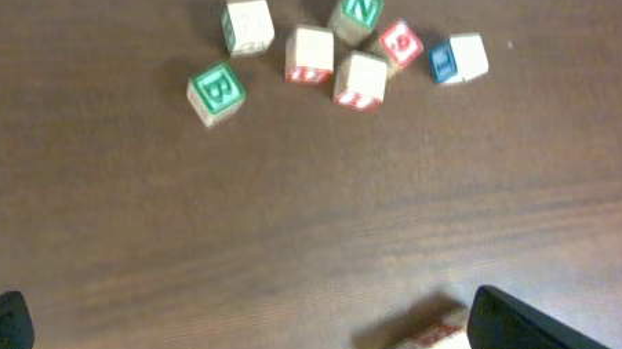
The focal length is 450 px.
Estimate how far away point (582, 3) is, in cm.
45.5
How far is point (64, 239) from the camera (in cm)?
30.2
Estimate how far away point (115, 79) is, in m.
0.332
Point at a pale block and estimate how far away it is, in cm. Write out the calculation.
Position in the image: (247, 25)
Endpoints: (224, 28), (272, 23)
Apparent size = √((272 - 224)² + (28 - 23)²) = 48 px
True size ≈ 3.6 cm
Depth = focal length · true size / apparent size = 450 · 3.6 / 48 = 33.8 cm
